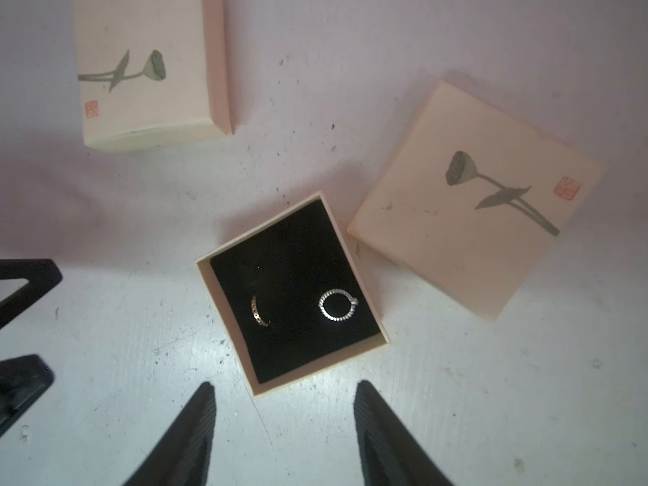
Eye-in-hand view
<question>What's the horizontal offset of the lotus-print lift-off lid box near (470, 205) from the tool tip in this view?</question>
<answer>100 mm right, approximately.</answer>
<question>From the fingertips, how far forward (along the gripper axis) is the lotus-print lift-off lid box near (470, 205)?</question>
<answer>Something like 79 mm.</answer>
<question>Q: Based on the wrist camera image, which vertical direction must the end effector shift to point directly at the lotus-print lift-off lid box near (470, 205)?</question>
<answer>It's up.</answer>
